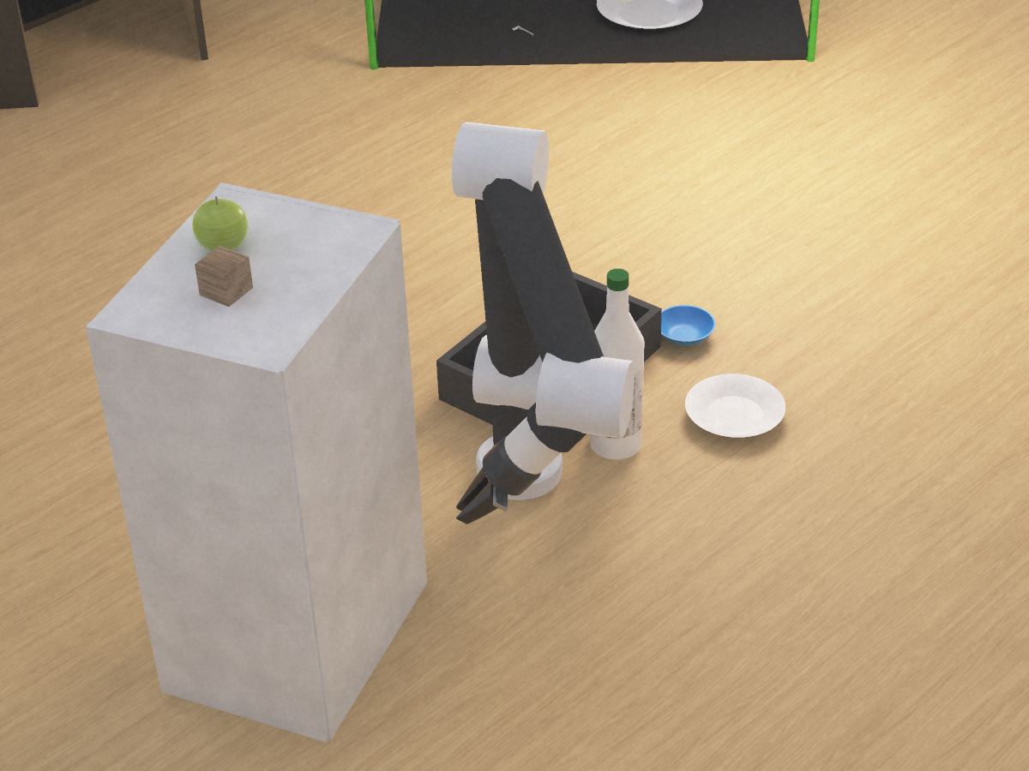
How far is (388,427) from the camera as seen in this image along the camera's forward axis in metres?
2.32

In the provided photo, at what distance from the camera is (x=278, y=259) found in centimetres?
216.2

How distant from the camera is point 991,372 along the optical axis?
9.520ft

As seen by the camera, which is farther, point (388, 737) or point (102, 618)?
point (102, 618)

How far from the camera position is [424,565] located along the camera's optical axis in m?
2.56

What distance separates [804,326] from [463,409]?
56.5cm

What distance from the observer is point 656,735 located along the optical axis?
236.3cm

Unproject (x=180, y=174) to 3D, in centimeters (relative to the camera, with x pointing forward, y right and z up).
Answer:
(339.2, -59.2, 37.4)

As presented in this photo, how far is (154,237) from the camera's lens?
10.625 feet

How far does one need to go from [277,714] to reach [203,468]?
1.293 ft

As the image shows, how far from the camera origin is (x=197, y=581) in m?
2.27

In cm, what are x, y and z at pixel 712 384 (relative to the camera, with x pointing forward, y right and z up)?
(287.0, 29.6, 0.2)

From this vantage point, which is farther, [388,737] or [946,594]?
[946,594]

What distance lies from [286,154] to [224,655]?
4.349ft

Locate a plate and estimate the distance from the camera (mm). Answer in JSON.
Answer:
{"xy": [735, 405], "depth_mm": 2849}

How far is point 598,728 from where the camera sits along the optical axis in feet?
7.79

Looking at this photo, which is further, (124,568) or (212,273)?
(124,568)

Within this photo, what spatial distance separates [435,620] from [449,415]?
1.383 feet
